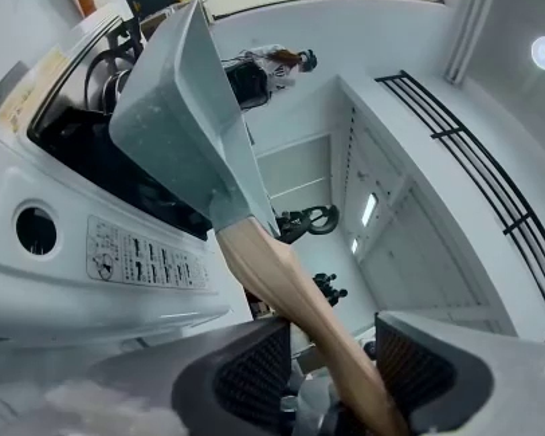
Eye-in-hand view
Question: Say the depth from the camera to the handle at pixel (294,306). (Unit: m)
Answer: 0.119m

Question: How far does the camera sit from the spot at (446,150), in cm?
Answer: 186.5cm

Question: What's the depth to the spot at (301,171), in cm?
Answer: 469.0cm

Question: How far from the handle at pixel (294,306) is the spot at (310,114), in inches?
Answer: 150.5in

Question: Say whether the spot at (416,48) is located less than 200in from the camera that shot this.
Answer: yes

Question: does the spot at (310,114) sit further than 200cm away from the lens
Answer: yes

